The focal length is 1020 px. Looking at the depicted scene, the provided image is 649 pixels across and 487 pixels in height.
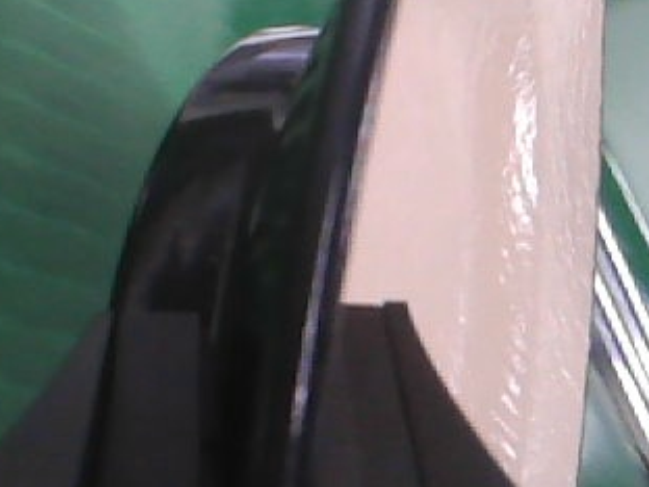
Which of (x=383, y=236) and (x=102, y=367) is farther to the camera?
(x=383, y=236)

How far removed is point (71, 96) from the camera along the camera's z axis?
1.215ft

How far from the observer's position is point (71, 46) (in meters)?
0.373

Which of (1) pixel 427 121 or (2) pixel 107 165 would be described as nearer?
(1) pixel 427 121

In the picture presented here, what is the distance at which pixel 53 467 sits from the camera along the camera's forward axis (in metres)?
0.085

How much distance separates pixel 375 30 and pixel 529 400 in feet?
0.573

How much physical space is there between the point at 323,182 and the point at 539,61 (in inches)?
5.57

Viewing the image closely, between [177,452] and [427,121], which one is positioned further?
[427,121]

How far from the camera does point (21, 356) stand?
34.2cm

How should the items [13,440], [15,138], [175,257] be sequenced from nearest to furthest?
[13,440] → [175,257] → [15,138]

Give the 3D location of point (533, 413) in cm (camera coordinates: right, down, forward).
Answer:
(5.1, 4.1, 26.5)

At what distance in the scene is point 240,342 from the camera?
3.88 inches

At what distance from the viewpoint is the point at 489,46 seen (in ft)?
0.684

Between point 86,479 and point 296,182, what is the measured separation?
0.033 meters

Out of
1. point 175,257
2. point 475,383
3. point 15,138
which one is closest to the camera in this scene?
point 175,257

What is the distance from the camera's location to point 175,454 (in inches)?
3.65

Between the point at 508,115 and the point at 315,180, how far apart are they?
0.136m

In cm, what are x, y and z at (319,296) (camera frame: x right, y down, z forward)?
(0.0, 0.5, 9.3)

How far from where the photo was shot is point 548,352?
10.63 inches

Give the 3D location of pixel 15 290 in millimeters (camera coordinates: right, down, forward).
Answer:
(-104, 16, 344)

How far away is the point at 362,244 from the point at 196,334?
10.0cm

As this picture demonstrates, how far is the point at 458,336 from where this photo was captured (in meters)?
0.239
